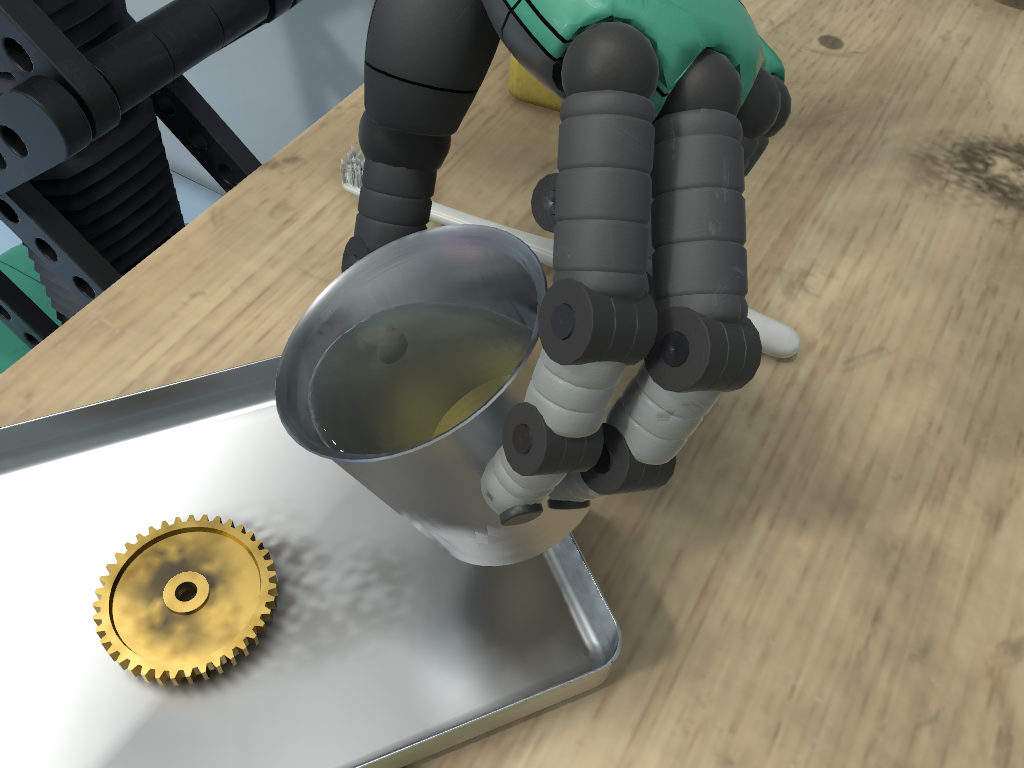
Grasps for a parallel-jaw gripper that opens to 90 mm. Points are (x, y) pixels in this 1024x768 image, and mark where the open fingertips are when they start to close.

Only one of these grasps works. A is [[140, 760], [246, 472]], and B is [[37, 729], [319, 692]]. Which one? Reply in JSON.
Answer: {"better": "A", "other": "slips"}

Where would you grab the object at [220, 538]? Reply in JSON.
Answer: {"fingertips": [[59, 662], [306, 544]]}

